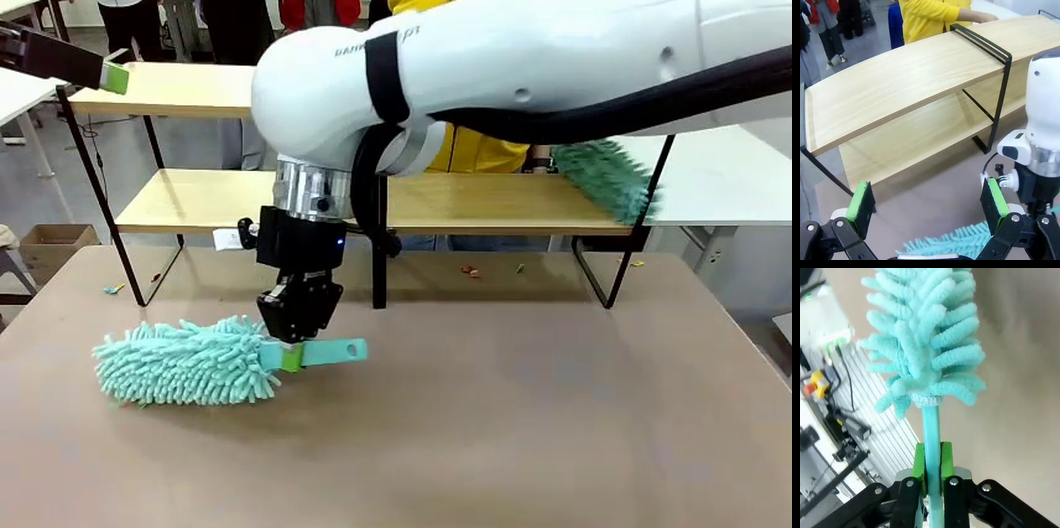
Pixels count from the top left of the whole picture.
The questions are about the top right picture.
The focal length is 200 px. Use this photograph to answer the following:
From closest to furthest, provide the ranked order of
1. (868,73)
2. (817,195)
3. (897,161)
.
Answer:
(868,73) < (897,161) < (817,195)

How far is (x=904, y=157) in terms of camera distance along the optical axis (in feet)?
1.54

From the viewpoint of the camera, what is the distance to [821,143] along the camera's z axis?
0.28 metres

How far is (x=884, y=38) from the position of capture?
10.611 feet

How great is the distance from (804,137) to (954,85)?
0.27 meters

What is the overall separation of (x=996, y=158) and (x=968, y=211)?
0.646 feet

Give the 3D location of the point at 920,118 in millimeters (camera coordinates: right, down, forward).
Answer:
(-26, -30, 538)

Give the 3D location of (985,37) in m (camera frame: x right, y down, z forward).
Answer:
(0.139, -0.231, 0.439)

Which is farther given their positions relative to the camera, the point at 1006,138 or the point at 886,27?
the point at 886,27

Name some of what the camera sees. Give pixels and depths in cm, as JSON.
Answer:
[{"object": "shelves", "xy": [913, 76], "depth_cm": 36.2}]

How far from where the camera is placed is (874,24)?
146.67 inches

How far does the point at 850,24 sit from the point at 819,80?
4.421 ft

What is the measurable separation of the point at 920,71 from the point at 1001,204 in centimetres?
31.5

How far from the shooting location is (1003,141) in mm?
312

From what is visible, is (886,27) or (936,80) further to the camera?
(886,27)

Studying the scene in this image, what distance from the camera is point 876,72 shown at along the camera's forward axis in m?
0.38

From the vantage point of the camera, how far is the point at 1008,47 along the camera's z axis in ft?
1.33

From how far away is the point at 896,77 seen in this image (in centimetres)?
36.5
